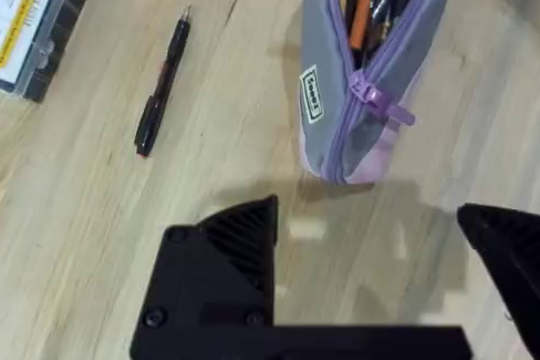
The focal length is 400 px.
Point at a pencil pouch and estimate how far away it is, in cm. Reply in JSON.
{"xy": [355, 114], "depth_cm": 27.2}
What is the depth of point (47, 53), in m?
0.357
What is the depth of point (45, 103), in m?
0.378
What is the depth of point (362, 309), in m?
0.337
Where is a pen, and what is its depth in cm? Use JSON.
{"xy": [152, 117], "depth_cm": 36.0}
